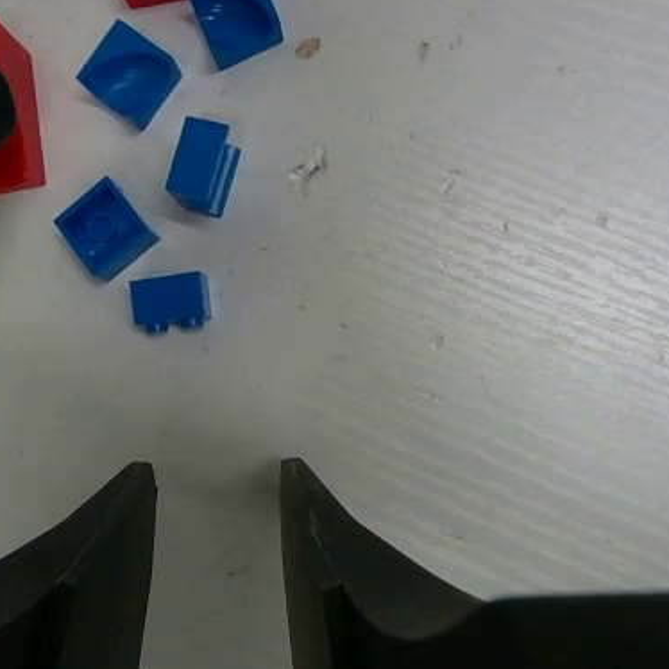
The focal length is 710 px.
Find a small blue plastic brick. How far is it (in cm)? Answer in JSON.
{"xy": [127, 74], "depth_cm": 15.3}
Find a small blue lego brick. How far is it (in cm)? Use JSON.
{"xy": [231, 2], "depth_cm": 14.9}
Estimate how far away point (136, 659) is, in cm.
12.0
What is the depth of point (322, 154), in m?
0.153
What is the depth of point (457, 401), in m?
0.148
